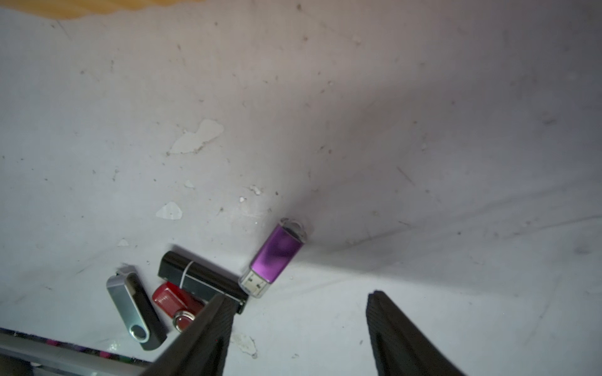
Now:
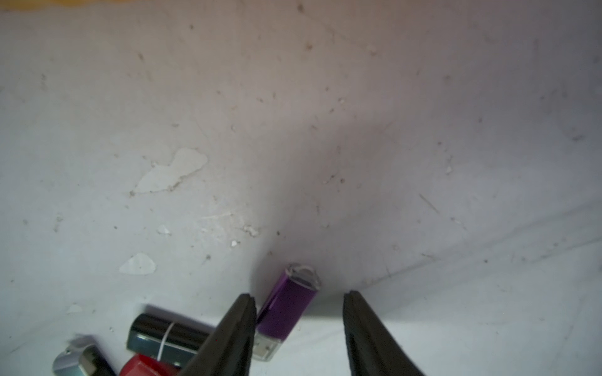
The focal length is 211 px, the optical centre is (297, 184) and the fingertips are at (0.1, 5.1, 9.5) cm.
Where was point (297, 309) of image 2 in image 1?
[285, 255]
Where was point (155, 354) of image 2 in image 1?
[178, 283]
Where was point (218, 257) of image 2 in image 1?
[229, 210]
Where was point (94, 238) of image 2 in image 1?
[139, 188]
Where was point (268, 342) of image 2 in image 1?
[259, 280]
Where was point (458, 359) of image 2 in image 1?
[434, 323]
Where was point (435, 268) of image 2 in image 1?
[411, 235]
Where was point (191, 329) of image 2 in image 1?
[206, 268]
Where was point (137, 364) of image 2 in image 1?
[165, 289]
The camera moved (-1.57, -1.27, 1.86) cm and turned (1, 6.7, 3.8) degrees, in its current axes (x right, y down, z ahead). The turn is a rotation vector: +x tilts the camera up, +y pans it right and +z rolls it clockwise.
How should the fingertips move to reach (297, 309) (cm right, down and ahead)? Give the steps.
In image 1: (285, 255)
Lens distortion: small
Corrected for the turn = (285, 255) rotated by (-1, -6.7, -3.8) degrees = (265, 262)
Shift in y = 262 - 309 = -47 px
Pixels from centre = 262 - 184 = 78 px
Depth = (focal length * move down - pixels from centre * move ahead) / shift = (211 * (-1.27) - 78 * 1.86) / (-47) = (-267.97 - 145.08) / (-47) = -413.05 / (-47) = 8.8 cm
Right of the camera: about 0.0 cm
Down from the camera: about 4.9 cm
From the fingertips = (right, down, depth) - fingertips = (0.0, 4.9, 8.8) - (0.1, 5.1, 9.5) = (-0.1, -0.2, -0.7) cm
Would closing now pinch that exact spot? yes
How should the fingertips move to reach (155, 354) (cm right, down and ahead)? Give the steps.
In image 1: (178, 283)
Lens distortion: small
Corrected for the turn = (178, 283) rotated by (-1, -6.7, -3.8) degrees = (150, 305)
Shift in y = 305 - 354 = -49 px
Pixels from centre = 305 - 184 = 121 px
Depth = (focal length * move down - pixels from centre * move ahead) / shift = (211 * (-1.27) - 121 * 1.86) / (-49) = (-267.97 - 225.06) / (-49) = -493.03 / (-49) = 10.1 cm
Right of the camera: about -6.8 cm
Down from the camera: about 7.6 cm
From the fingertips = (right, down, depth) - fingertips = (-6.8, 7.6, 10.1) - (0.1, 5.1, 9.5) = (-6.9, 2.5, 0.6) cm
Would closing now pinch that exact spot? no
